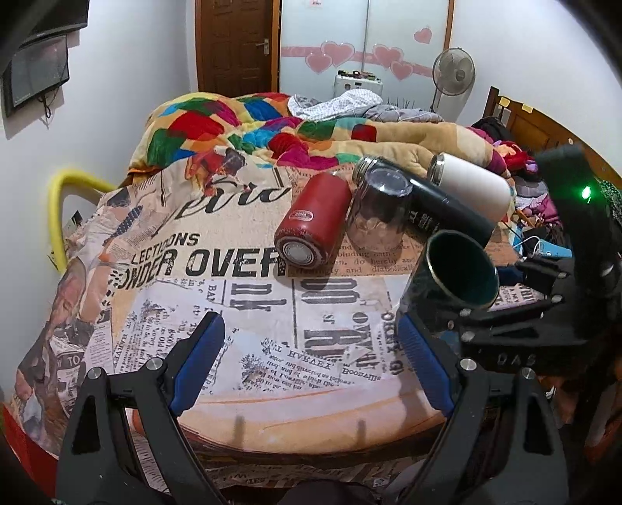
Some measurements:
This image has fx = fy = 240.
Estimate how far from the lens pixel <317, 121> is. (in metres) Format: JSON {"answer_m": 0.755}
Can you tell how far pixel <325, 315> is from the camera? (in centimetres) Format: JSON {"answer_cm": 22.3}
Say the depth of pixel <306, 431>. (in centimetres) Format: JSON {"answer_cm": 15.1}
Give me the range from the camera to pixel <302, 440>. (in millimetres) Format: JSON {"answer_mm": 146}
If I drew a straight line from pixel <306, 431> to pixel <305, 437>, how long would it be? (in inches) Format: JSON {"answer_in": 0.2}
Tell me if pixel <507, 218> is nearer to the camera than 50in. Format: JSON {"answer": true}
